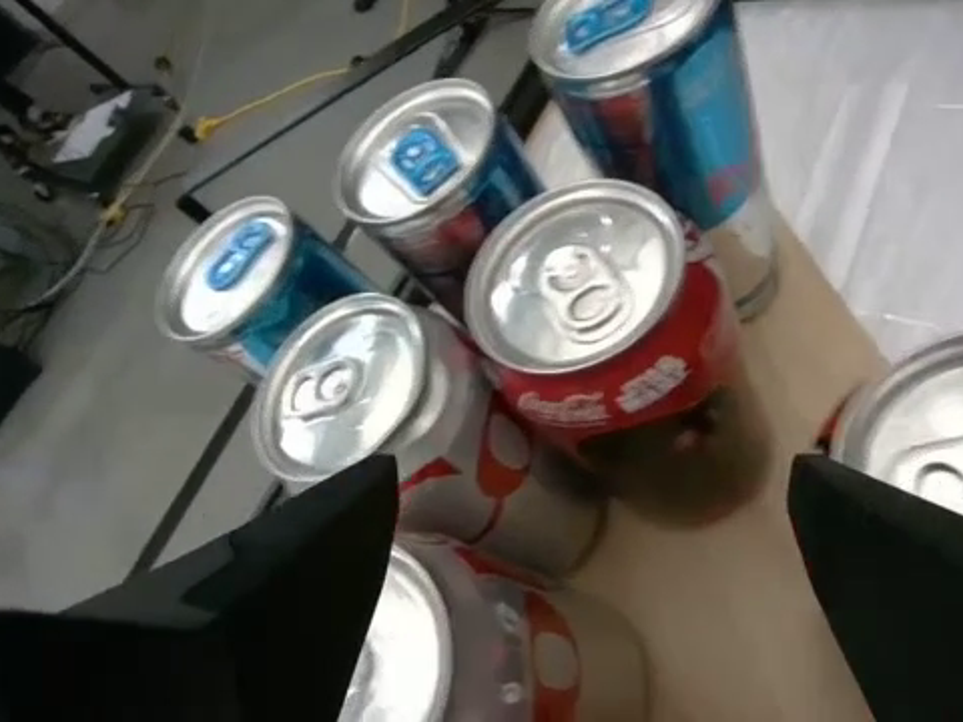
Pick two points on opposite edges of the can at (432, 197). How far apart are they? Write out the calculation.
Actual size ≈ 4.6 cm
Opposite edges: (386, 247), (502, 123)
Size in the image = √((502 − 386)² + (247 − 123)²) = 170 px
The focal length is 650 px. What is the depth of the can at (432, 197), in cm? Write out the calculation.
Distance from the camera = focal length × actual size ÷ size in the image = 650 × 4.6 ÷ 170 = 17.6 cm
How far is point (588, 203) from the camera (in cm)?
15.6
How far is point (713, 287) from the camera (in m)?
0.146
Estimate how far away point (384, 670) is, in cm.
12.4
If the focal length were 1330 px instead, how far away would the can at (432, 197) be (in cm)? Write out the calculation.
Distance from the camera = focal length × actual size ÷ size in the image = 1330 × 4.6 ÷ 170 = 36.0 cm
